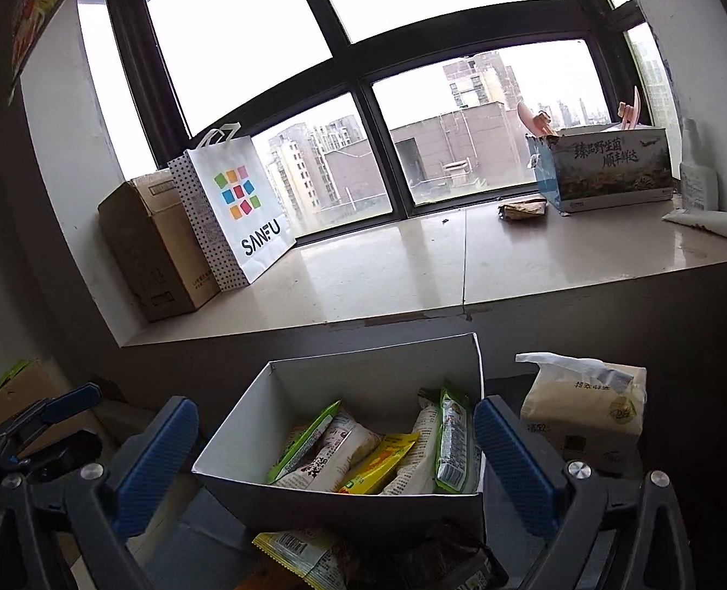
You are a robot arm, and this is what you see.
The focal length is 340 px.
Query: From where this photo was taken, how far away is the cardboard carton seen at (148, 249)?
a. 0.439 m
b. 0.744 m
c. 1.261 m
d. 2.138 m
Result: b
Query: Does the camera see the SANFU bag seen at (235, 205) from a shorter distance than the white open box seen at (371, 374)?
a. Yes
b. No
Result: b
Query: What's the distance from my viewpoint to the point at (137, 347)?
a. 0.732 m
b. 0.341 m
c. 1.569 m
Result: a
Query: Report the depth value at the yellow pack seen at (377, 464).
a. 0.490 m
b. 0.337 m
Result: b
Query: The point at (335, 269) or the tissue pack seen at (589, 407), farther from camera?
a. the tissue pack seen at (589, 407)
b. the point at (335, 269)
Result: b
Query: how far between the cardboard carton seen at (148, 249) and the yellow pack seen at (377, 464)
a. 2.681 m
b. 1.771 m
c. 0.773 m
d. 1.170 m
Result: c
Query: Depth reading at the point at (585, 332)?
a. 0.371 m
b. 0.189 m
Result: a
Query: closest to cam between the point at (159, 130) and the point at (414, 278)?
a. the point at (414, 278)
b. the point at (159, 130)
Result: a
